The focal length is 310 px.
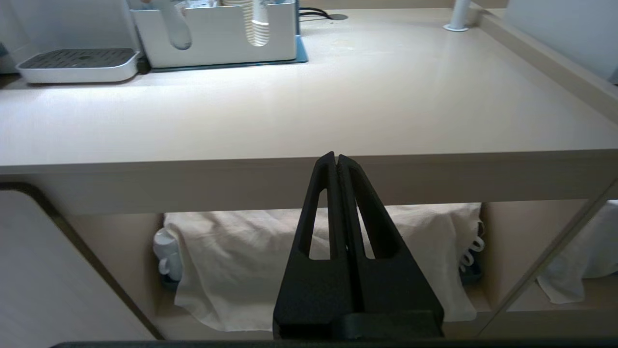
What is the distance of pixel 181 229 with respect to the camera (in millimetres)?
709

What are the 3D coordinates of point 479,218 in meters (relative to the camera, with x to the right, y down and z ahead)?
(0.397, 0.092, 0.732)

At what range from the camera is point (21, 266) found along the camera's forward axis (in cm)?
53.0

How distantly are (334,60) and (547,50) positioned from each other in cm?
39.2

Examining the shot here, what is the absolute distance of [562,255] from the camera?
0.76 m

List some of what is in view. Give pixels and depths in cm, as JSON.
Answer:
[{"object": "organiser", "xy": [217, 34], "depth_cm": 56.5}]

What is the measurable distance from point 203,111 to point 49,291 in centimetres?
46.1

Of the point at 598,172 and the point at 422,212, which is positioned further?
the point at 422,212

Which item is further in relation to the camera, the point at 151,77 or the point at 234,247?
the point at 234,247

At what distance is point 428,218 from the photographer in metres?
0.69

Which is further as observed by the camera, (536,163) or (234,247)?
(234,247)

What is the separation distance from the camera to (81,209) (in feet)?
1.49

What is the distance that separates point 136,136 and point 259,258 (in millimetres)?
404

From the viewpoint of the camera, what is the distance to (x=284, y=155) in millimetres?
394

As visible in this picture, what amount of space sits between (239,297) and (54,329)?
1.328ft

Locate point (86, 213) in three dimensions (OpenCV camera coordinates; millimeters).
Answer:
(-324, 51, 463)

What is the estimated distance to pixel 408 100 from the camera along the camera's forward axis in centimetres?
49.6

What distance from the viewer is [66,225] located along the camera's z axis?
48.0 centimetres
